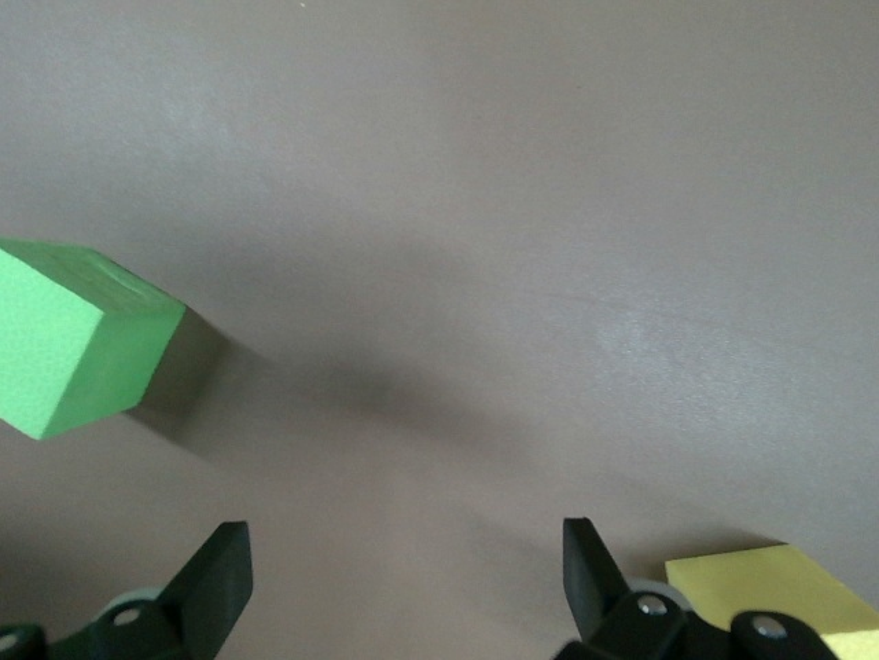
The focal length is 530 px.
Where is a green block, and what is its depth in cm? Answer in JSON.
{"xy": [87, 330], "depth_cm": 20.8}
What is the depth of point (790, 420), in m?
0.25
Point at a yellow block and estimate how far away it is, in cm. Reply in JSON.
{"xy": [776, 578], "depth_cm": 23.0}
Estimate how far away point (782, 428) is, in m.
0.25
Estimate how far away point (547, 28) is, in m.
0.24
